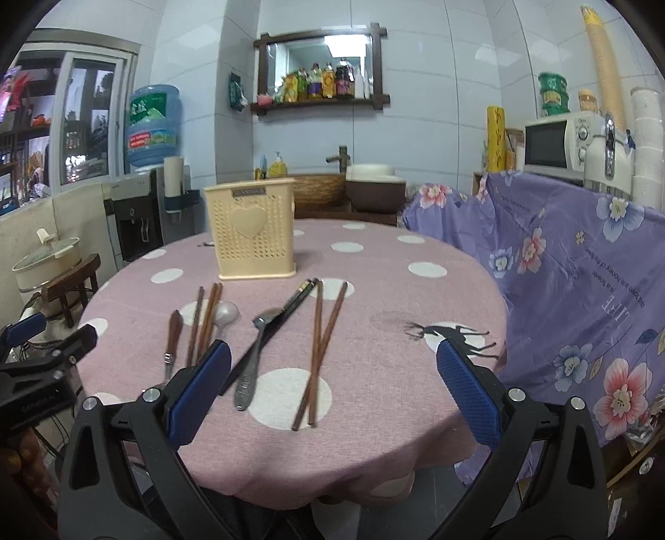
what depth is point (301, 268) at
45.1 centimetres

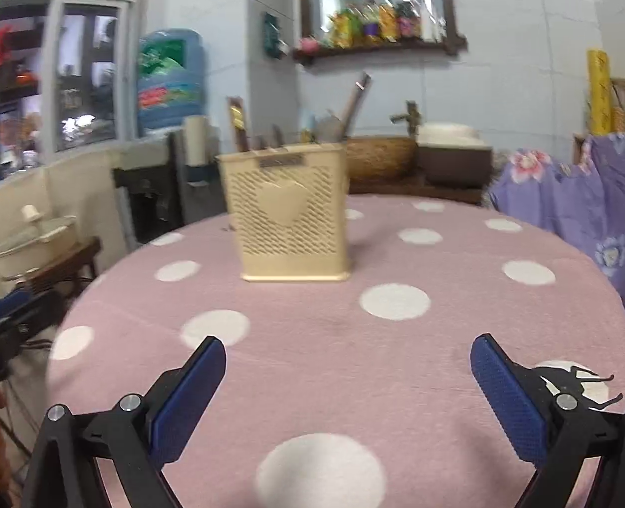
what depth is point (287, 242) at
35.3 centimetres

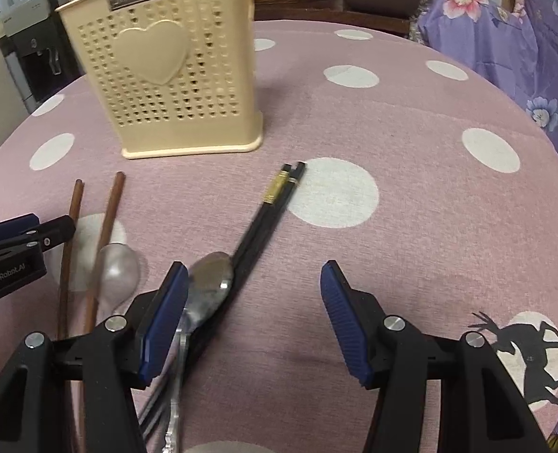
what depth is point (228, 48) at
16.3 centimetres

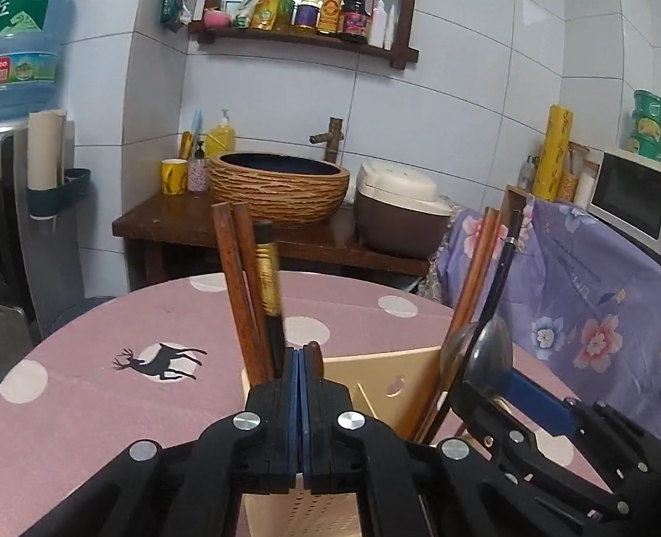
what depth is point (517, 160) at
115.4 centimetres

